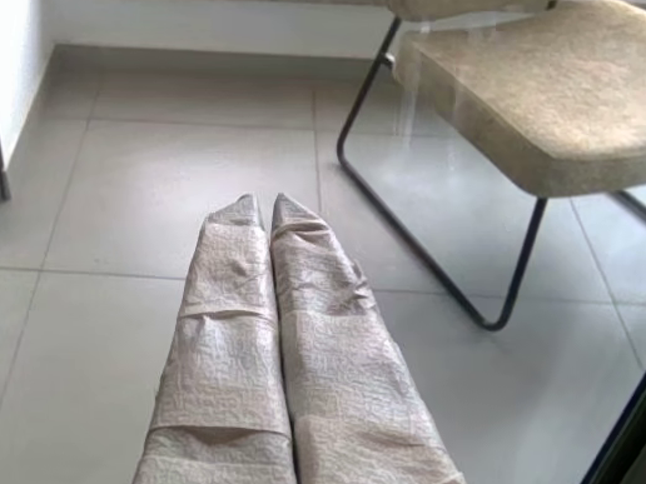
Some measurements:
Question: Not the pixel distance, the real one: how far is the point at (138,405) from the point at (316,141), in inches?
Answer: Approx. 32.8 in

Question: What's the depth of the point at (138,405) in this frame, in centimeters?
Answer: Approx. 135.0 cm

